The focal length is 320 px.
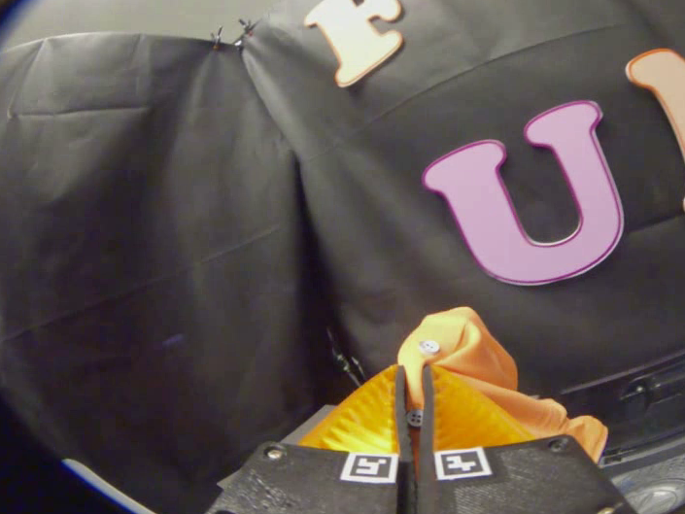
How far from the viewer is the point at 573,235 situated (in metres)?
0.405

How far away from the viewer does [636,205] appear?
0.324 meters

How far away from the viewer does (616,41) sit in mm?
241

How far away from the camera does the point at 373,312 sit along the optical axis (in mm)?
709

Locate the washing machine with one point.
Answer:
(683, 467)

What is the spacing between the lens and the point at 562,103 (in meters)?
0.347

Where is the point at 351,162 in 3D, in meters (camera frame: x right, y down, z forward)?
(0.012, -0.222, 0.634)

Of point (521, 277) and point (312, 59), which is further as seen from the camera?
point (312, 59)

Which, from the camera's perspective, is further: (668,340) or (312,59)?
(312,59)

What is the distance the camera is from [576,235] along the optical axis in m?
0.402

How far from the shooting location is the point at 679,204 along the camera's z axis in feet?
0.893

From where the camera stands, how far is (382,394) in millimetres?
115

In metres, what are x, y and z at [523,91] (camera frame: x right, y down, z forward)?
(0.273, -0.306, 0.382)

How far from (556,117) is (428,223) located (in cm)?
31.6

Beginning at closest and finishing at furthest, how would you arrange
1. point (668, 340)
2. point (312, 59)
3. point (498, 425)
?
point (498, 425) → point (668, 340) → point (312, 59)

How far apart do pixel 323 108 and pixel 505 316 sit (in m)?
0.632

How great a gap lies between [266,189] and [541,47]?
63.4cm

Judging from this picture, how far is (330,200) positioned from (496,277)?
390 millimetres
